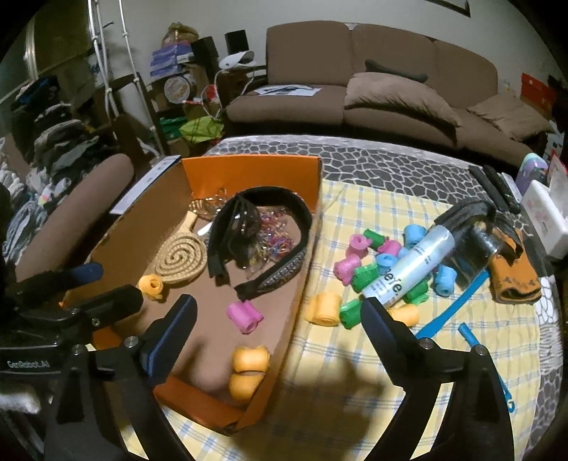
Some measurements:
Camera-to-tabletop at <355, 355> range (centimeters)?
18.6 cm or so.
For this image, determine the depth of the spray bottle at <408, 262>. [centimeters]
About 19.4 cm.
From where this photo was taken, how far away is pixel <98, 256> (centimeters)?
Its depth is about 20.4 cm.
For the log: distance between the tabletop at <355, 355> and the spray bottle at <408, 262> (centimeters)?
Approximately 10.8 cm.
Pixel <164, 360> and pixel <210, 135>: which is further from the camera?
Pixel <210, 135> is further away.
